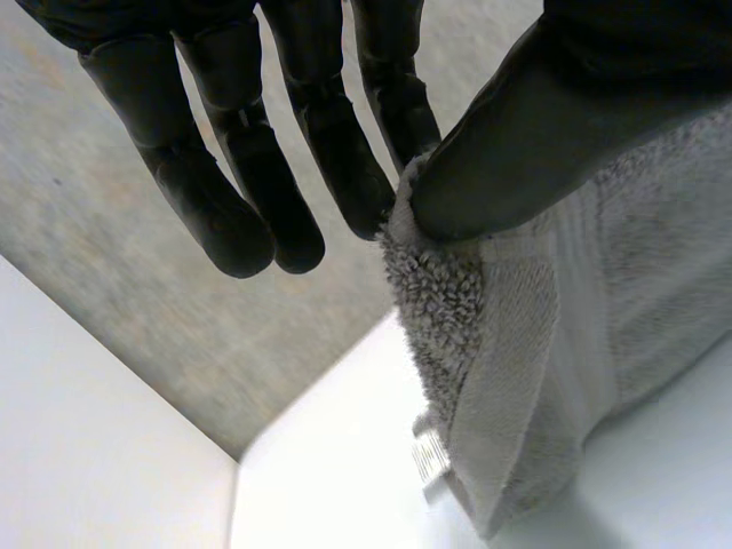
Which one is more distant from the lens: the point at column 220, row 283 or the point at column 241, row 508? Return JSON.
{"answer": "point at column 220, row 283"}

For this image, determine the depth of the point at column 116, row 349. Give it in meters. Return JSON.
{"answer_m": 0.667}

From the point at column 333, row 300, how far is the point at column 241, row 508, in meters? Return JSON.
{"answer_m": 0.319}

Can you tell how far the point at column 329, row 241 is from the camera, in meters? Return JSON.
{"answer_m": 0.708}

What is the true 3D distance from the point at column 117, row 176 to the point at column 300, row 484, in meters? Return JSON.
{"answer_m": 0.487}

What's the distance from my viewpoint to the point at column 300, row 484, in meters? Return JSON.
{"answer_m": 0.525}

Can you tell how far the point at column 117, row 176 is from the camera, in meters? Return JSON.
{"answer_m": 0.632}

